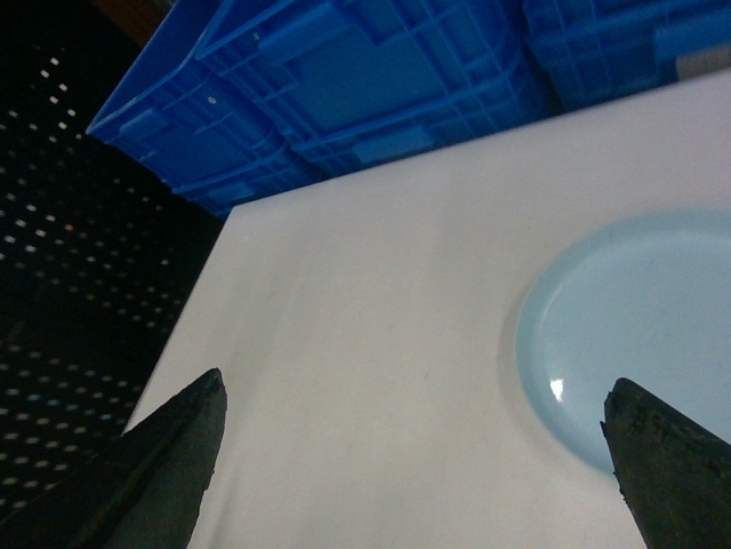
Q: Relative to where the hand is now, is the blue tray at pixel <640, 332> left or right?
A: right
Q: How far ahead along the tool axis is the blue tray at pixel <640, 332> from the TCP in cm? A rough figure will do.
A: approximately 17 cm
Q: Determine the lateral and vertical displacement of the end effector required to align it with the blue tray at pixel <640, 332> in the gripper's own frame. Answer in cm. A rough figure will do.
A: right by 16 cm / down by 11 cm
